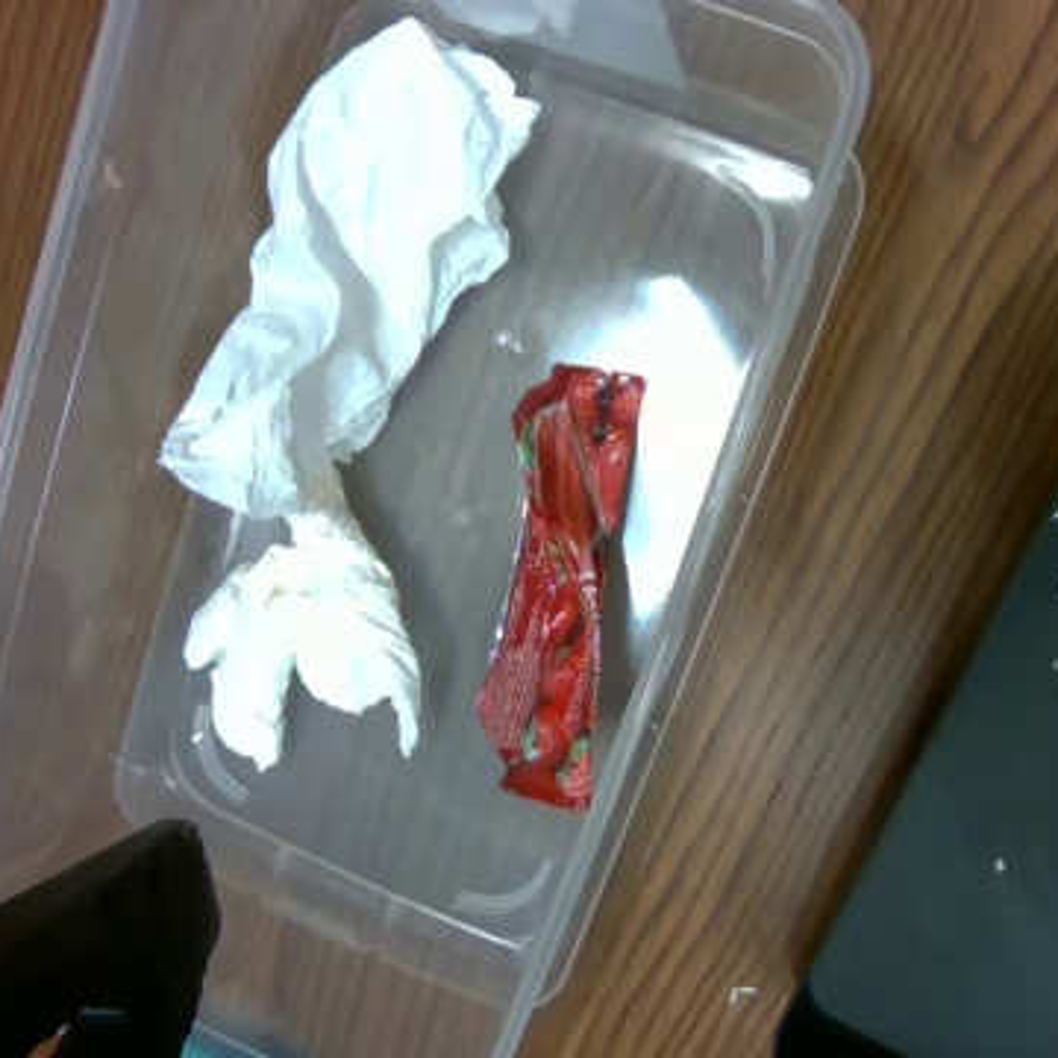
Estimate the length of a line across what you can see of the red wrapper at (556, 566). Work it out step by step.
Real size ≈ 13.4 cm
Opposite edges: (526, 794), (583, 369)
Size in the image = sqrt((583 - 526)^2 + (794 - 369)^2) = 429 px
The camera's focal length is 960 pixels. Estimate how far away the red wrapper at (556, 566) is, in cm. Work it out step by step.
Distance from the camera = focal length * real size / size in the image = 960 * 13.4 / 429 = 30.0 cm
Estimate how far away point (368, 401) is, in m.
0.31
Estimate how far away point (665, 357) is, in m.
0.32
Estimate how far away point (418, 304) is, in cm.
30.4
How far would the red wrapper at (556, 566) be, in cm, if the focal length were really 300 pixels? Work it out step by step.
Distance from the camera = focal length * real size / size in the image = 300 * 13.4 / 429 = 9.4 cm
